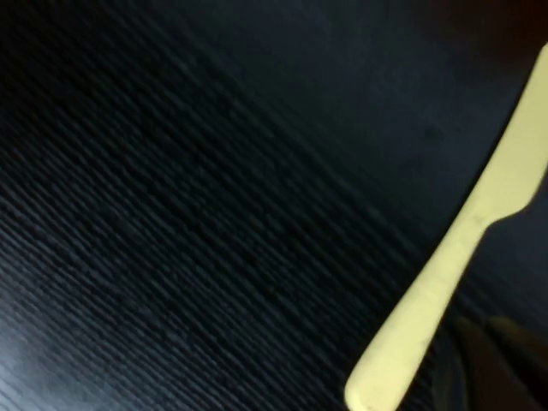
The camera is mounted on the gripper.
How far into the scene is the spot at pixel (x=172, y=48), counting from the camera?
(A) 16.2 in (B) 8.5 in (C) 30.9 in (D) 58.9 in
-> B
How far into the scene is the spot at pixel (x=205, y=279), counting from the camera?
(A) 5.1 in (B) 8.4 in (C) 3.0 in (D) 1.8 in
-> B
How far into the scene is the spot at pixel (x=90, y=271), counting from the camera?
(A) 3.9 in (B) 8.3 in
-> B
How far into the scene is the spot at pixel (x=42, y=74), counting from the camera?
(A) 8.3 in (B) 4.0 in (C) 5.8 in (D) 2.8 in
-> A
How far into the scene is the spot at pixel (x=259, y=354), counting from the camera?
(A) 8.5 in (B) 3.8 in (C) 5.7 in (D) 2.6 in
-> A
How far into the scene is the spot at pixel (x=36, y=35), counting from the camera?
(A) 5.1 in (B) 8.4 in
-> B
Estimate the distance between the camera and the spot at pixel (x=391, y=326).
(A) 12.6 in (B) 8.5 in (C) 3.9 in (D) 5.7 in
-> B
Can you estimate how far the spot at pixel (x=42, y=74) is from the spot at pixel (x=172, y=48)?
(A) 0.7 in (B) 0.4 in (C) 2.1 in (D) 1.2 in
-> C
